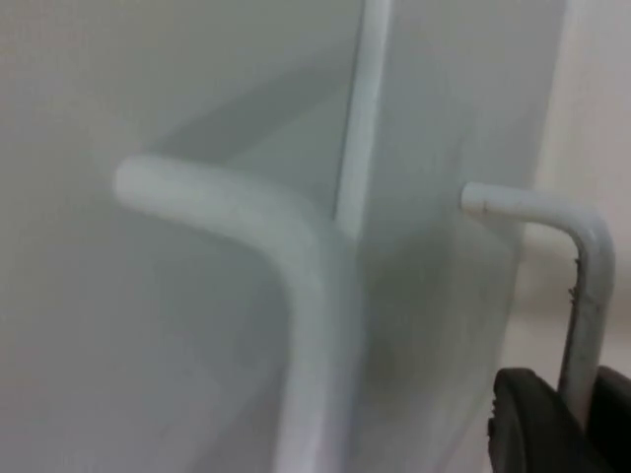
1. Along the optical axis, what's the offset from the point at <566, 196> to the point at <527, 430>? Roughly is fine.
-7 centimeters.
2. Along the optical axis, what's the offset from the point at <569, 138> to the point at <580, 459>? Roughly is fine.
-8 centimeters.
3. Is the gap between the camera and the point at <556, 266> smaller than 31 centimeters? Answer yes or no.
Yes.
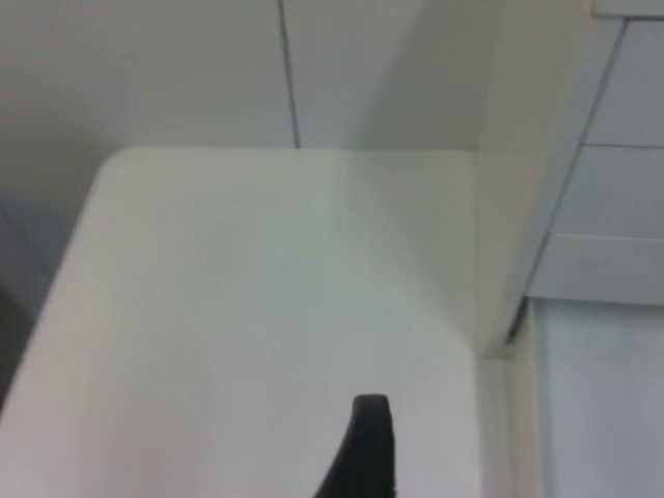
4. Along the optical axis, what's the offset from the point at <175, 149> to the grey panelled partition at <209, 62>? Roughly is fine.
-10 centimeters.
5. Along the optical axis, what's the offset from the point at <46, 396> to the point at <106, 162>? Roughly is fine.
18 centimeters.
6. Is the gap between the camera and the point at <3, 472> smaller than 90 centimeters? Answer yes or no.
Yes.
